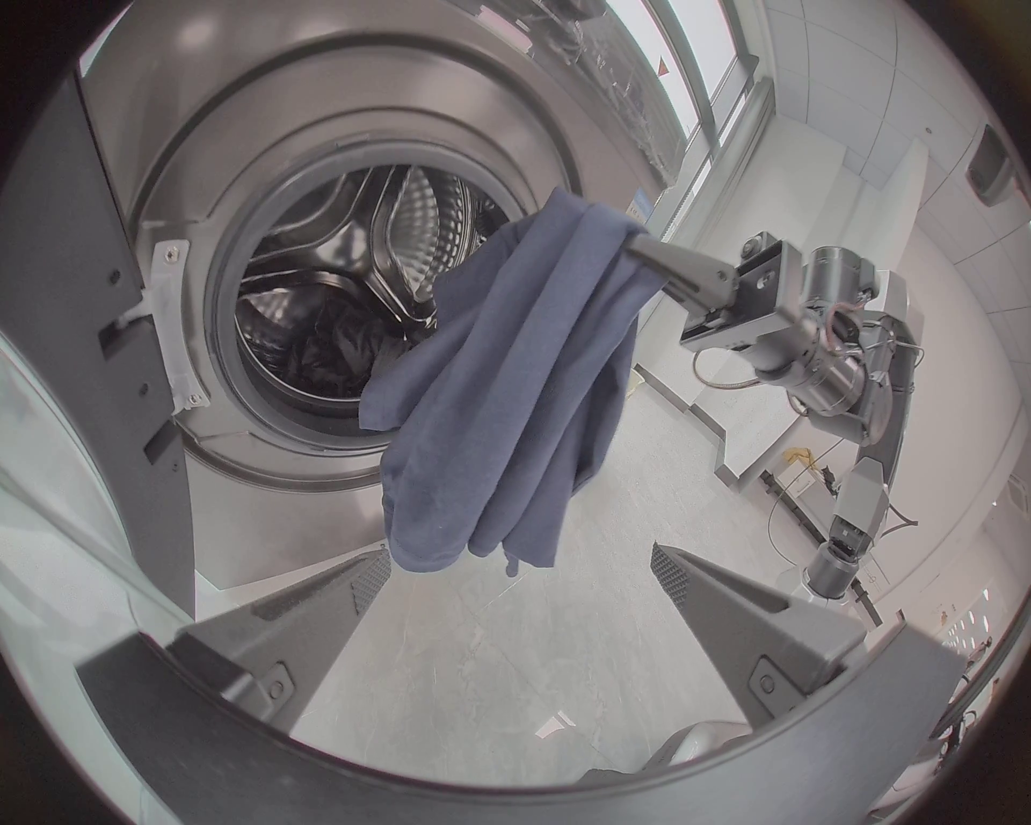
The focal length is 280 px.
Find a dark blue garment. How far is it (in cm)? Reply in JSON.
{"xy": [506, 405], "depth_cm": 16.4}
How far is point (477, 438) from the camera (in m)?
0.173
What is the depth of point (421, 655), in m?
0.379
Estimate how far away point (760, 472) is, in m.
1.378
